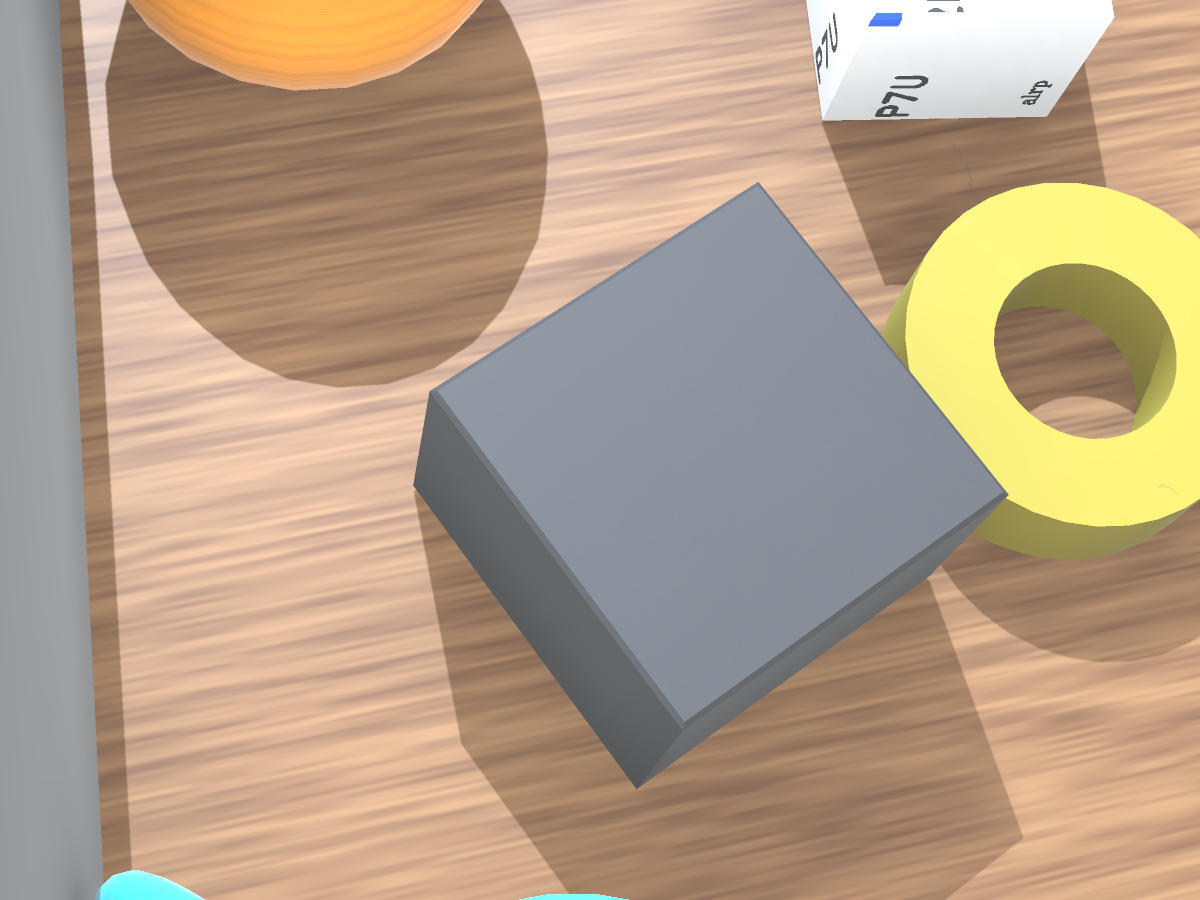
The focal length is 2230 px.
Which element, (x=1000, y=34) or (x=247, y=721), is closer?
(x=247, y=721)

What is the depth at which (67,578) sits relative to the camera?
12.39 inches

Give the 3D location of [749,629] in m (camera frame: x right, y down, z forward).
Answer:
(0.022, 0.026, 0.324)

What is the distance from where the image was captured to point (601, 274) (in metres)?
0.390

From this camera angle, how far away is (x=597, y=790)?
359mm

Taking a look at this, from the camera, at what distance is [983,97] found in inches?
15.82

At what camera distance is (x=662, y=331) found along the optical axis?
1.107 feet

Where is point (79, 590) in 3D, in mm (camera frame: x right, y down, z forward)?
(-79, 21, 337)

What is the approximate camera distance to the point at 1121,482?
36.9 cm

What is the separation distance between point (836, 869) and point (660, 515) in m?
0.073

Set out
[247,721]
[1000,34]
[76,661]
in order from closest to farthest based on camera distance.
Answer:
[76,661]
[247,721]
[1000,34]

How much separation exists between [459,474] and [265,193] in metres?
0.075

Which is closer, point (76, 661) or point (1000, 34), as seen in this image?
point (76, 661)

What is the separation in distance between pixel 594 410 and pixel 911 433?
4.8 centimetres

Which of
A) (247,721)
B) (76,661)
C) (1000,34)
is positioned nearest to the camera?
(76,661)

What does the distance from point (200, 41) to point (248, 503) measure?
75mm

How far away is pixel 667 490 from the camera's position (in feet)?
1.079

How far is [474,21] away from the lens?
40.3 centimetres

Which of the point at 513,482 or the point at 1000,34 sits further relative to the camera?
the point at 1000,34

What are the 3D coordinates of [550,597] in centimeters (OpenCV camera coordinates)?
(-0.8, 2.2, 33.8)

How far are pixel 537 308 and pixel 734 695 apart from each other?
0.300 feet

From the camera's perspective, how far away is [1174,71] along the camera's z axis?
0.419 meters

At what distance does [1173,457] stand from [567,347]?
10.8 cm
